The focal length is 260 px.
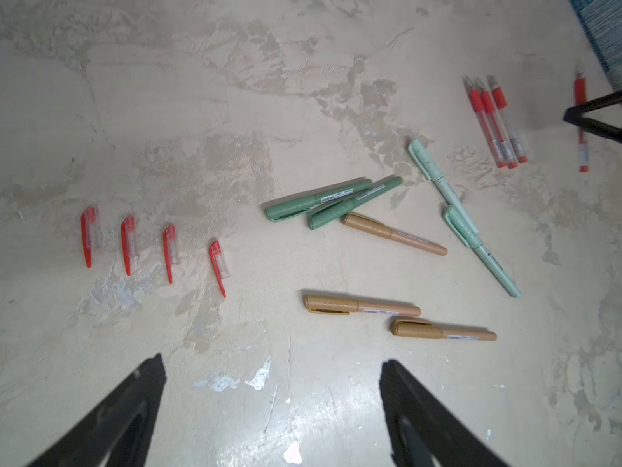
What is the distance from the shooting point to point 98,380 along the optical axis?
201 millimetres

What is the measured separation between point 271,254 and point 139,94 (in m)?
0.215

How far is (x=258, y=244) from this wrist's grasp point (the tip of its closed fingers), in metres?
0.186

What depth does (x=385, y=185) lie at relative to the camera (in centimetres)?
33.2

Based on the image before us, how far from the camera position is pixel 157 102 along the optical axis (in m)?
0.259

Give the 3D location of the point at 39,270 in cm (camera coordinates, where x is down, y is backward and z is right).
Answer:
(3.1, -19.7, -23.9)

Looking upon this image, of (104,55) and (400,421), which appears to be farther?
(104,55)

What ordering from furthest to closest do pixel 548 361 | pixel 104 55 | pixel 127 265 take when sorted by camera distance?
pixel 548 361 > pixel 104 55 > pixel 127 265

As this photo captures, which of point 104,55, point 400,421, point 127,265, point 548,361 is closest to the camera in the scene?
point 400,421

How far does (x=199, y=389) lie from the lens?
229 mm

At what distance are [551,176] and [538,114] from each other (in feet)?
0.324

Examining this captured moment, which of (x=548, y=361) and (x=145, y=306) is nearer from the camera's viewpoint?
(x=145, y=306)

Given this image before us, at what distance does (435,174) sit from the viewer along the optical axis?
0.362 m

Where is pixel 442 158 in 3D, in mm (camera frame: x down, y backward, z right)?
(-96, -387, 175)

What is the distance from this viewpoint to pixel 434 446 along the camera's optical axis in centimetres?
7.9

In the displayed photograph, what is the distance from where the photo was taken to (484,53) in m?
0.464

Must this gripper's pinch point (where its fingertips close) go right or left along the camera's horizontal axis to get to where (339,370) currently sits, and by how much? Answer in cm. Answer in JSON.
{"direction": "right", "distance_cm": 4.2}

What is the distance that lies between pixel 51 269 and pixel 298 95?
1.023 feet

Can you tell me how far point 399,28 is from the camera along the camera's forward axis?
408mm

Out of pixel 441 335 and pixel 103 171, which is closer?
pixel 103 171

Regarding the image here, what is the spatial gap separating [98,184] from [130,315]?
122 mm

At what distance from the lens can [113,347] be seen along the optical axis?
20.8 centimetres

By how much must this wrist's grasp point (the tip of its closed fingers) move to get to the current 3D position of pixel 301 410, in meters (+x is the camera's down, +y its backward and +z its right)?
(0.112, -0.165, 0.004)

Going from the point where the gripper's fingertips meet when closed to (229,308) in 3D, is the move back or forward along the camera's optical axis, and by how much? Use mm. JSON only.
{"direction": "forward", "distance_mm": 156}

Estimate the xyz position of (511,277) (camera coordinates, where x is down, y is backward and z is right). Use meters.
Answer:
(0.053, -0.388, 0.255)

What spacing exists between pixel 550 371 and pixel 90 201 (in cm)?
56.0

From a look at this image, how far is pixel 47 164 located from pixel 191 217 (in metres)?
0.141
